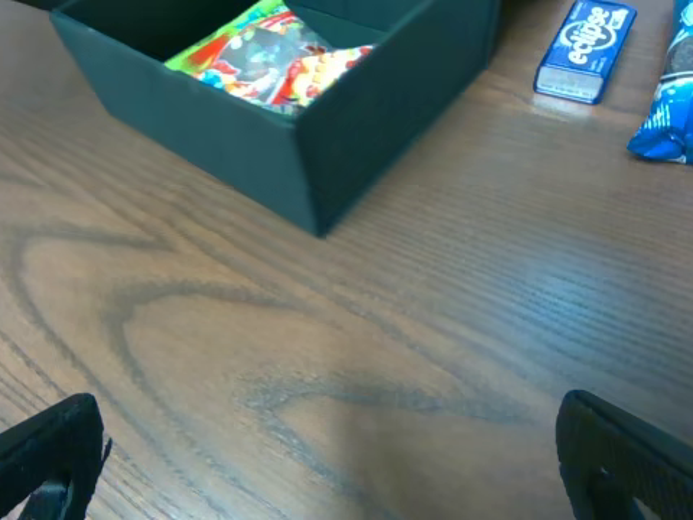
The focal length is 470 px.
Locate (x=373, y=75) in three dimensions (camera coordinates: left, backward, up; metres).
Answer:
(-0.012, -0.217, 0.085)

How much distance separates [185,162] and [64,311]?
116mm

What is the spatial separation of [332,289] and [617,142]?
18.3 centimetres

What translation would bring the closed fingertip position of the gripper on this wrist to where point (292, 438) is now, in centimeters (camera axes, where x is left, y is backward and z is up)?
(1.8, -10.1, -4.1)

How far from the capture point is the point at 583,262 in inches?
9.06

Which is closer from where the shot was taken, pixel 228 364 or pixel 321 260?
pixel 228 364

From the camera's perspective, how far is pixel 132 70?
246mm

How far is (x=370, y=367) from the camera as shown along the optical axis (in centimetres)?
21.0

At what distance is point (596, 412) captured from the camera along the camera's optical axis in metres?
0.085

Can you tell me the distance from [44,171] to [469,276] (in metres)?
0.285

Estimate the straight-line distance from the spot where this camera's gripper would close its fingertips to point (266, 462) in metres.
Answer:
0.112

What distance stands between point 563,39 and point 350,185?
170 mm

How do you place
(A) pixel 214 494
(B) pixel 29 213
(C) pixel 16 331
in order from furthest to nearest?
1. (B) pixel 29 213
2. (C) pixel 16 331
3. (A) pixel 214 494

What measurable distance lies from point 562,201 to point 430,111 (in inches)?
3.63

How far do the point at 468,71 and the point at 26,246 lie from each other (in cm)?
29.3

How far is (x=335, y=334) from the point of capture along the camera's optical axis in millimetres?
221

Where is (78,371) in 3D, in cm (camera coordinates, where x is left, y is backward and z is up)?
(13.1, -22.1, -5.5)

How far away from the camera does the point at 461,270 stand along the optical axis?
0.767 ft

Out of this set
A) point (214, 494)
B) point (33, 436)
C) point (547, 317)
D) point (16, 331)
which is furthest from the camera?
point (16, 331)

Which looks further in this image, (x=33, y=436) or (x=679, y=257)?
(x=679, y=257)

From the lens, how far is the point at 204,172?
0.289 metres

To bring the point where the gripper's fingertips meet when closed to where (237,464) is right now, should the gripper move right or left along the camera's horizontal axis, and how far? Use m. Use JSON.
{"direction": "left", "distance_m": 0.040}

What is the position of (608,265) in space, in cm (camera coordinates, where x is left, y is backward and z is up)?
(-12.4, -22.8, -0.2)

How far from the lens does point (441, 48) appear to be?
0.256 meters

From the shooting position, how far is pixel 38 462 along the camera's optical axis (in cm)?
7.5

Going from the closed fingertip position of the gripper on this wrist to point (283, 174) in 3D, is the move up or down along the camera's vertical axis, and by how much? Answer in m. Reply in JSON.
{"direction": "up", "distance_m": 0.075}
